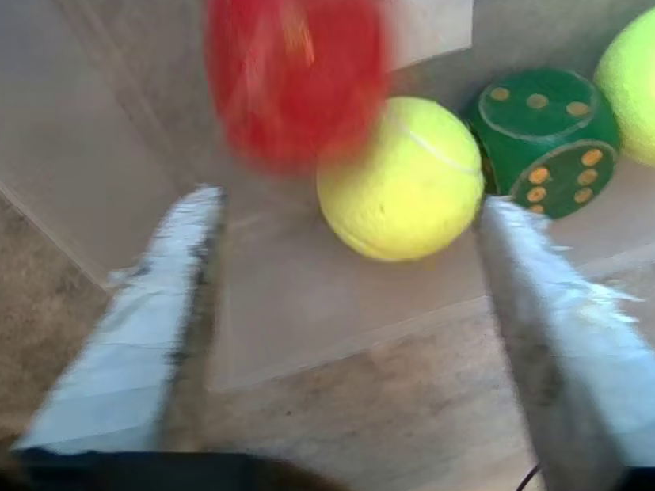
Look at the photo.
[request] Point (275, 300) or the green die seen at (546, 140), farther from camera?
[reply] Point (275, 300).
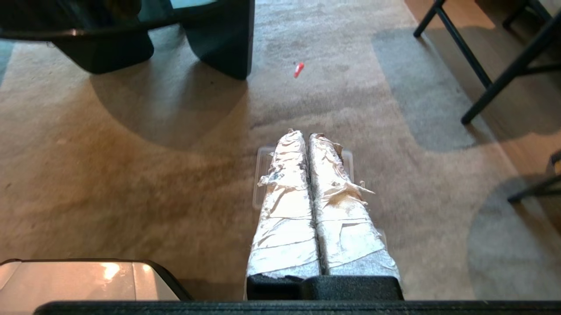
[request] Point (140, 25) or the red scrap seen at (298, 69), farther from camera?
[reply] The red scrap seen at (298, 69).
